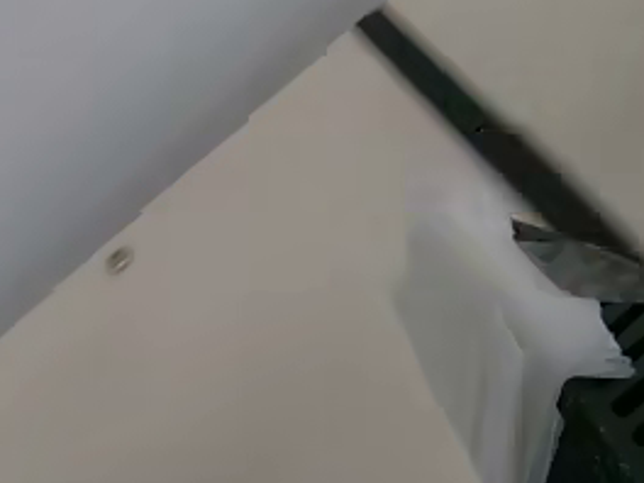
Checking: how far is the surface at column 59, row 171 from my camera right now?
49.9 centimetres.
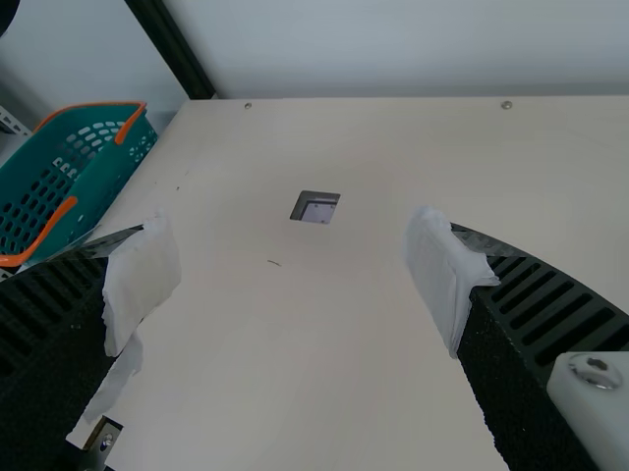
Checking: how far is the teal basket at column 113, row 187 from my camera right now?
69.8 centimetres.
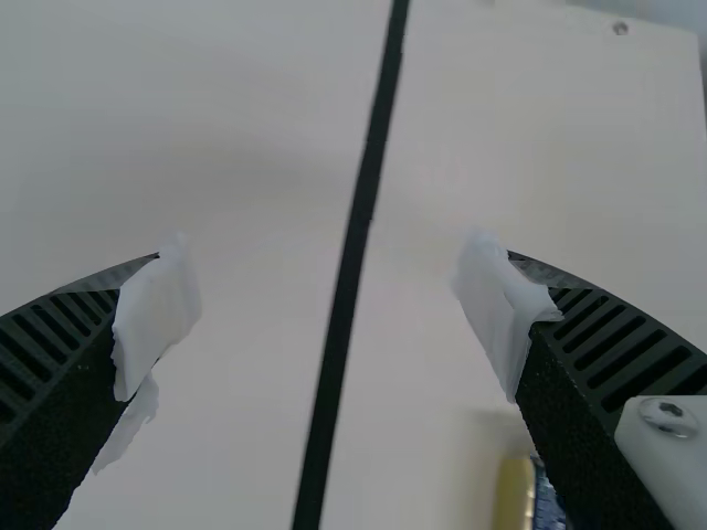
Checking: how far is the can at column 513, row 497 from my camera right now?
28.3 centimetres.
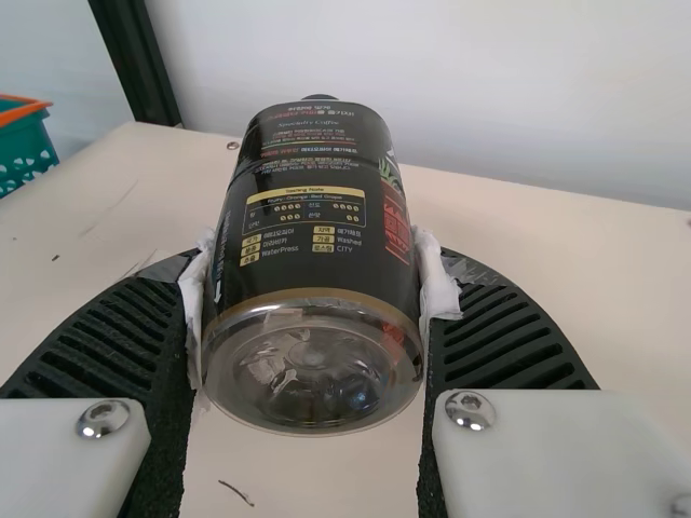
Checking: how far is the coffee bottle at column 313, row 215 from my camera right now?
10.3 centimetres.
